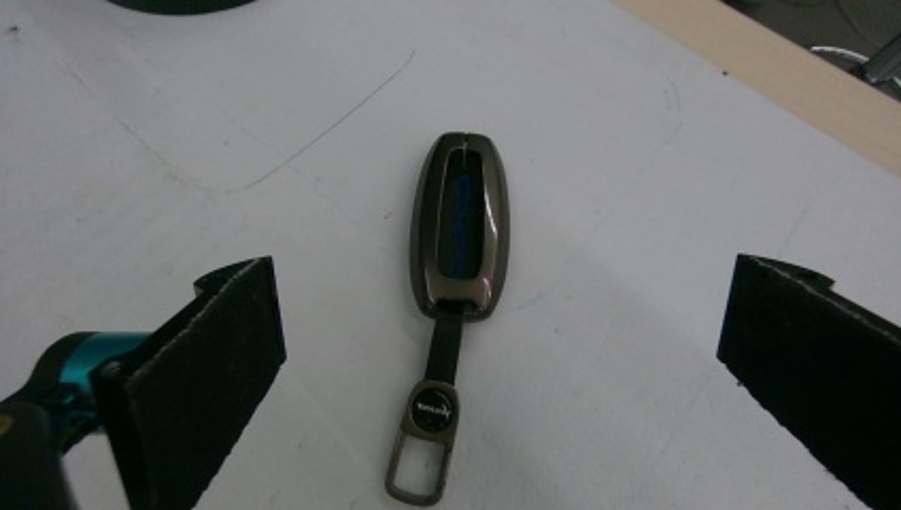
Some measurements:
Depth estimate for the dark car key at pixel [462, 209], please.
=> 192 millimeters
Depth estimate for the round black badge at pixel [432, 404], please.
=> 167 millimeters
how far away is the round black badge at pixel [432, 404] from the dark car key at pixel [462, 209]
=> 78 millimeters
